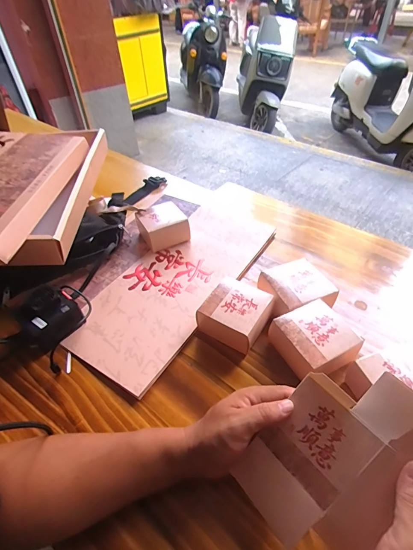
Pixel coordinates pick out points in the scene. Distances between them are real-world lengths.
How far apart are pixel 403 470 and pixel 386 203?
7.529 feet

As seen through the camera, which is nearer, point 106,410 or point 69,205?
point 106,410

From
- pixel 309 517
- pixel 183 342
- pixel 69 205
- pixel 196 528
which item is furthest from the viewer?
pixel 69 205

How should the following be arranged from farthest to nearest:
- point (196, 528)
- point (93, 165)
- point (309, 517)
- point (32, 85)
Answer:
point (32, 85)
point (93, 165)
point (196, 528)
point (309, 517)

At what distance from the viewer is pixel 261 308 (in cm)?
46.4

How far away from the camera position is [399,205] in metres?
2.165

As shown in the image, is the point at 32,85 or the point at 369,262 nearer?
the point at 369,262

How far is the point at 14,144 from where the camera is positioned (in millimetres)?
693

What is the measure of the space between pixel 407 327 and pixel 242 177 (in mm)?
2222

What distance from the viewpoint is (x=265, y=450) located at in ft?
1.055

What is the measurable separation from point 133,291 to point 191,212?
0.864ft

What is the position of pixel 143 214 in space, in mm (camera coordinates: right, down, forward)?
(-129, -125, 654)

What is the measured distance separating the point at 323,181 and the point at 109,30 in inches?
72.14

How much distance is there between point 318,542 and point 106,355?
33.7cm

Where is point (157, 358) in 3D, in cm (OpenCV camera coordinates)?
(-7.1, 12.1, 46.2)

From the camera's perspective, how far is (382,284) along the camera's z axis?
1.840 ft

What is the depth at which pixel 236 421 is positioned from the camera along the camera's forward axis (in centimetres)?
30.6

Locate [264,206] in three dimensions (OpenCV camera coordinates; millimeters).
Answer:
(130, -154, 720)

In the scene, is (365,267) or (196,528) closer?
(196,528)

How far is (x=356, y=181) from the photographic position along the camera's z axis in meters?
2.417

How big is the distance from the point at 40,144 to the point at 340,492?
79.9 cm

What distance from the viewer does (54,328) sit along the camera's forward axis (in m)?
0.484

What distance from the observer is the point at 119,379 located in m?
0.440
